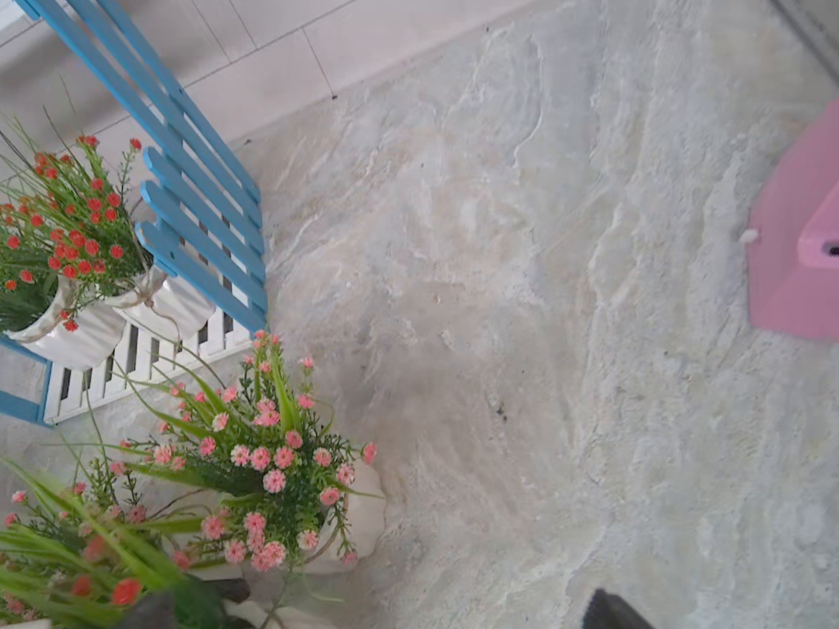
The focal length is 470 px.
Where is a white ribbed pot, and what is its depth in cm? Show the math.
Position in the image: (167, 307)
Edge pixels: (135, 284), (197, 330)
Apparent size = √((197 - 135)² + (330 - 284)²) = 77 px
True size ≈ 7.2 cm
Distance = focal length · true size / apparent size = 470 · 7.2 / 77 = 43.9 cm
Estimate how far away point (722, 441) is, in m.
0.308
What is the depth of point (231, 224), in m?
0.487
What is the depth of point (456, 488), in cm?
35.7
